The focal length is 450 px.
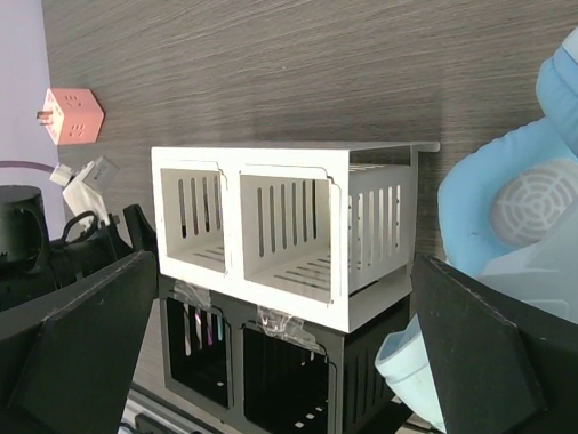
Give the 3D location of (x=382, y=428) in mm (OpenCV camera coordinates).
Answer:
(68, 154, 326)

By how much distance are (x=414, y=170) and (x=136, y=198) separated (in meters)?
0.417

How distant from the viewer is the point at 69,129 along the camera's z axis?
2.052 ft

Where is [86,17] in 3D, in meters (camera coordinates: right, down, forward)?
(-0.296, -0.291, 0.641)

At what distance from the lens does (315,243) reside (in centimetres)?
37.6

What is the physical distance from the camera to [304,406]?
356mm

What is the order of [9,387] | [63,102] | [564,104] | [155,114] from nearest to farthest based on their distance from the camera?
[9,387] < [564,104] < [155,114] < [63,102]

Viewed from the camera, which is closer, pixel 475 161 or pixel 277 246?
pixel 475 161

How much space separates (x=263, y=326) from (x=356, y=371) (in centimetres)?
6.8

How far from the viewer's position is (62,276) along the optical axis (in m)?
0.415

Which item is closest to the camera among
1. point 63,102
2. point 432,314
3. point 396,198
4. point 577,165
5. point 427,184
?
point 432,314

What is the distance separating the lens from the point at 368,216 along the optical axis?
28.7 cm

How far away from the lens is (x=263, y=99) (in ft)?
1.469

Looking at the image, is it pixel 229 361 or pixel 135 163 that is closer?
pixel 229 361

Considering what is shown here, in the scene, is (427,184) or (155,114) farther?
(155,114)

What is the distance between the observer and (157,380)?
66.6 cm

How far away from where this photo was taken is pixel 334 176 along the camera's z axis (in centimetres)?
25.2

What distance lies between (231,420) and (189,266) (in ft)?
0.404

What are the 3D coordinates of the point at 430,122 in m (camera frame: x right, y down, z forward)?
(0.109, -0.073, 0.343)

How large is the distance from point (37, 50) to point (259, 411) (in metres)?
0.715

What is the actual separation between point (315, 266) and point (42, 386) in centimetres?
26.5

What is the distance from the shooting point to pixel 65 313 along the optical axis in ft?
0.300

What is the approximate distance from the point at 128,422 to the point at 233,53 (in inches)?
23.83
